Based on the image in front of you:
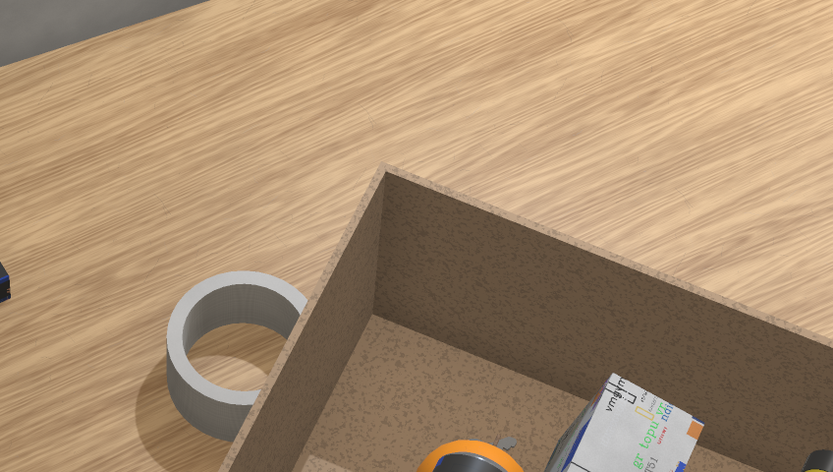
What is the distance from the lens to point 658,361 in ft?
7.24

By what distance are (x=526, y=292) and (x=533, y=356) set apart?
0.07m

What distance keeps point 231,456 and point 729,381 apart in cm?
32.4

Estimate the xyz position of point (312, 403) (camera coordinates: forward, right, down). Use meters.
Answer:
(2.223, -0.063, 0.102)

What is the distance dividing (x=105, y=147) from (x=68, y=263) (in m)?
0.09

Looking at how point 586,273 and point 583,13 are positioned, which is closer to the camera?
point 586,273

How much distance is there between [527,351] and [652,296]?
136 millimetres

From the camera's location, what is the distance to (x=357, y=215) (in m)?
2.14

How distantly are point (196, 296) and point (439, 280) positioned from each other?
15.0cm

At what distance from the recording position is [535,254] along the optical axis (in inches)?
85.31

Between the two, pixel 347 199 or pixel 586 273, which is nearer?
pixel 586 273

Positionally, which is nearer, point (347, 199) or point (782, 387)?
point (782, 387)

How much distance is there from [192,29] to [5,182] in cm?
17.0

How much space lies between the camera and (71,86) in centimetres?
238.4

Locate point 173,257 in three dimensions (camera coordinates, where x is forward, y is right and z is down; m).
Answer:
(2.320, -0.154, 0.013)

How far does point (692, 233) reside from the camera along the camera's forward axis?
92.61 inches

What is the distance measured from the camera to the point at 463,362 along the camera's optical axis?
228.9 cm

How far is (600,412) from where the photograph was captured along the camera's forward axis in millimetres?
2143

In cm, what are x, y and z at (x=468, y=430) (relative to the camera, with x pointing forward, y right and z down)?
(226.4, 3.2, 12.0)

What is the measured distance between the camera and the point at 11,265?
7.579ft

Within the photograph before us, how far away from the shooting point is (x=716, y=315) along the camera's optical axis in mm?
2139
